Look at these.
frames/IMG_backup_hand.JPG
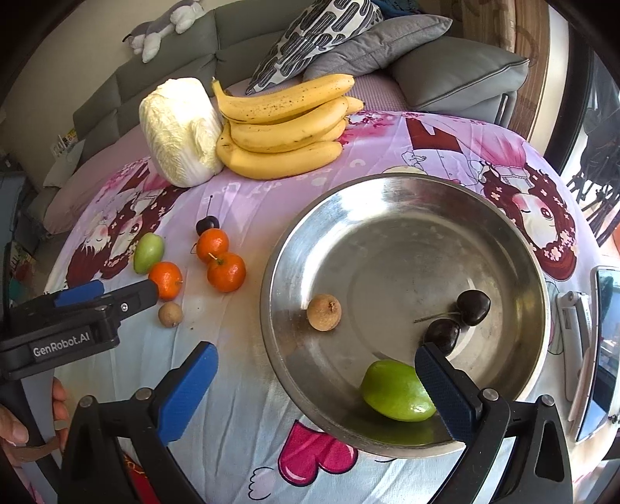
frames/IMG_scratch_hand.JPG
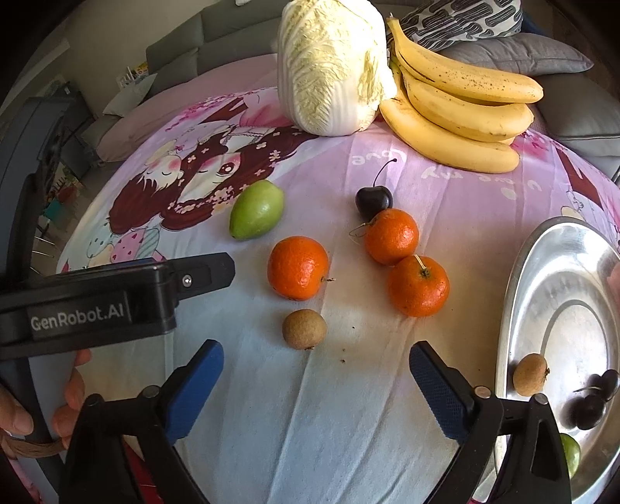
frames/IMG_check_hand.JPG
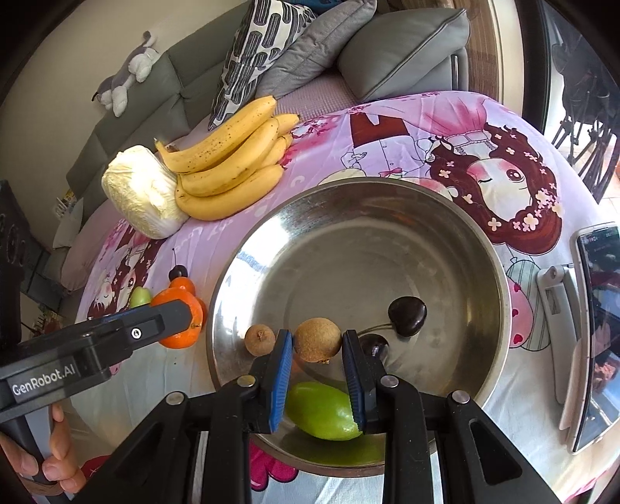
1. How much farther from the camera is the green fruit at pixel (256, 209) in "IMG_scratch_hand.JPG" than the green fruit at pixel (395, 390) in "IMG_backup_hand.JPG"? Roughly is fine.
4 cm
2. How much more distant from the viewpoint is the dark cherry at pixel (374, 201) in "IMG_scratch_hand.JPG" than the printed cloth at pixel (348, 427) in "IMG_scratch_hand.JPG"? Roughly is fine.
5 cm
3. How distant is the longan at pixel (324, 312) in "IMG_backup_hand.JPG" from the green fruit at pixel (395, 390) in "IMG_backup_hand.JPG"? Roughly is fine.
7 cm
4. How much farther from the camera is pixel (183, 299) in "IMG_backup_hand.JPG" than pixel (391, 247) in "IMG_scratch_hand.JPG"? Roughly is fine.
8 cm
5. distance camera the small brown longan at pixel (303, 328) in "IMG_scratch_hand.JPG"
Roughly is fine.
13 cm
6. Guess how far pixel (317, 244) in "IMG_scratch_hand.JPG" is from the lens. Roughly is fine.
15 cm
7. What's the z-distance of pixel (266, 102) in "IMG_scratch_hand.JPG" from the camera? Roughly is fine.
32 cm
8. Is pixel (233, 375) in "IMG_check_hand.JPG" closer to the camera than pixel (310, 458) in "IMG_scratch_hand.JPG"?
Nope
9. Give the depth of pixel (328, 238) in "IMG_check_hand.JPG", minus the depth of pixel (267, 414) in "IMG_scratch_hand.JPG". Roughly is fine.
10 cm
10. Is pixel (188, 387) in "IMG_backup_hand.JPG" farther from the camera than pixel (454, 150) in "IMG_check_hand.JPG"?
Nope
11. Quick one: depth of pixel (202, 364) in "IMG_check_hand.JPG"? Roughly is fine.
21 cm
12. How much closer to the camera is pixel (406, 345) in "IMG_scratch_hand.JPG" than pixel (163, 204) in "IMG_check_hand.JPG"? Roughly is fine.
13 cm
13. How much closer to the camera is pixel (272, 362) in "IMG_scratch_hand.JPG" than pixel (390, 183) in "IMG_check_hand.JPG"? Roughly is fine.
5 cm
